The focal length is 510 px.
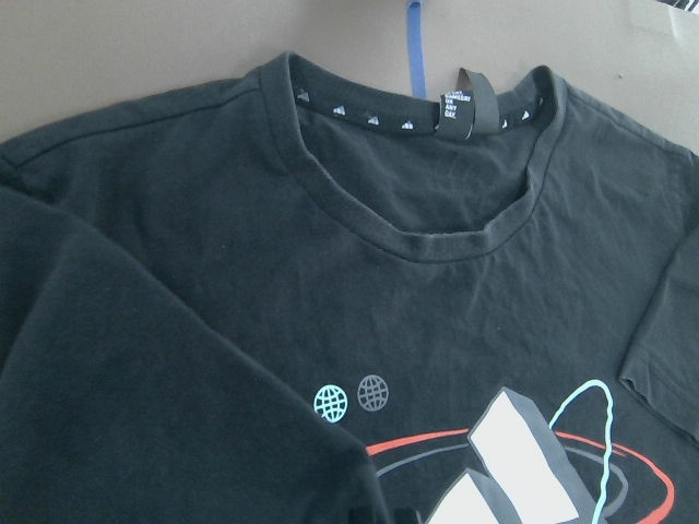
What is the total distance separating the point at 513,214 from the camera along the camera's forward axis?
314mm

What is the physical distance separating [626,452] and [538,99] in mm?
236

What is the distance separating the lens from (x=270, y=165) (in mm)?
258

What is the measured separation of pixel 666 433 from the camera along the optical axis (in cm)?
33.3

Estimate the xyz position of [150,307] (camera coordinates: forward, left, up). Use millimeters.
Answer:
(212, 83, -18)

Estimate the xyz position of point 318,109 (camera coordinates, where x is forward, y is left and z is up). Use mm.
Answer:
(277, 17, 85)

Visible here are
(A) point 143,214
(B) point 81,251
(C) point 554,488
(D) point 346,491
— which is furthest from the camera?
(C) point 554,488

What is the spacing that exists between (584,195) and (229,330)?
25.5 centimetres

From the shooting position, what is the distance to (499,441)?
0.924 feet

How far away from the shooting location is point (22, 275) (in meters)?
0.202

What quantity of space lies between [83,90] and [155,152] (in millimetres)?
41

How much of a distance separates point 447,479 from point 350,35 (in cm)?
25.2

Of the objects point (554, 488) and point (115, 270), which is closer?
point (115, 270)

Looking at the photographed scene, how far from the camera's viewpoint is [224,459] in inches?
7.92

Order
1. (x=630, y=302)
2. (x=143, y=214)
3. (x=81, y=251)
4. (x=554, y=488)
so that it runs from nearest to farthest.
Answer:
(x=81, y=251)
(x=143, y=214)
(x=554, y=488)
(x=630, y=302)

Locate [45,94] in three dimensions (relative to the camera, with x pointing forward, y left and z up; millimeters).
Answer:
(224, 135, 75)

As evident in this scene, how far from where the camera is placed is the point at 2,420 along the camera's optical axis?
0.185m

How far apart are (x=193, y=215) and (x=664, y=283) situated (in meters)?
0.315

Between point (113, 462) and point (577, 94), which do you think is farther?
point (577, 94)

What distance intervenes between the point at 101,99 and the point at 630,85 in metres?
0.375

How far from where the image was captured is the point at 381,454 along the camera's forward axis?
0.253 m

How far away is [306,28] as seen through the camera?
11.17 inches

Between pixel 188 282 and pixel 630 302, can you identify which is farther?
pixel 630 302
